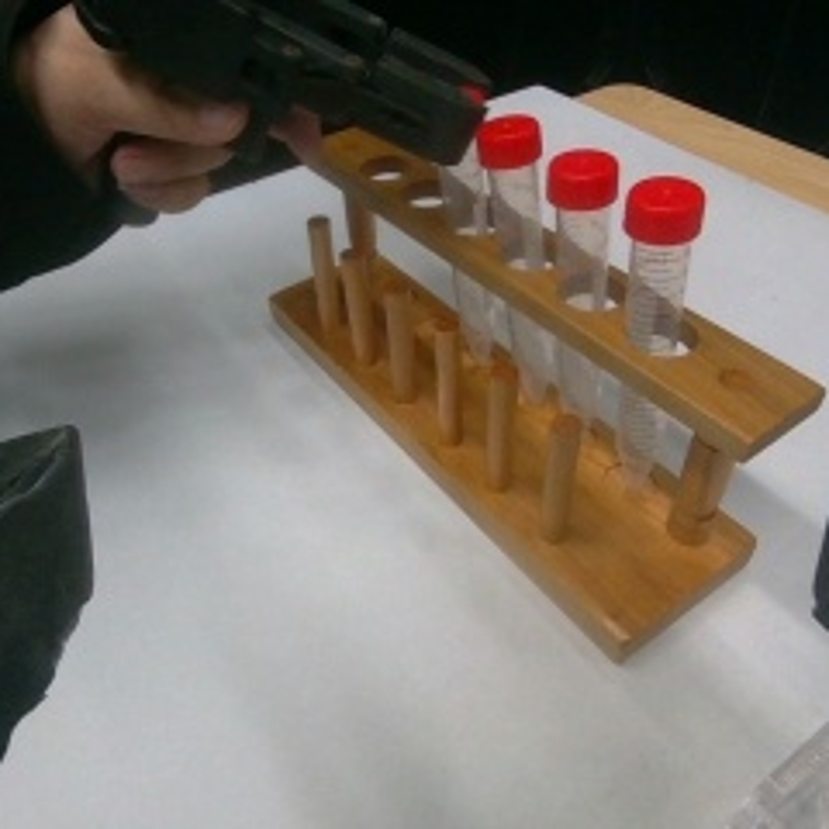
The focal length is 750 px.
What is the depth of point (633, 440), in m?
0.261
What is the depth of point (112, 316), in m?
0.412
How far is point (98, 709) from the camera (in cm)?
24.8
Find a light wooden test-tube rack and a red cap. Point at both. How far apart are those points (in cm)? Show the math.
Light wooden test-tube rack: pixel (626, 550), depth ≈ 26.1 cm
Red cap: pixel (664, 198), depth ≈ 20.4 cm
Difference in the image plane ≈ 10.7 cm
Depth difference = 26.1 - 20.4 = 5.7 cm
Straight-line distance = √(difference in the image plane² + depth difference²) = √(10.7² + 5.7²) = 12.1 cm
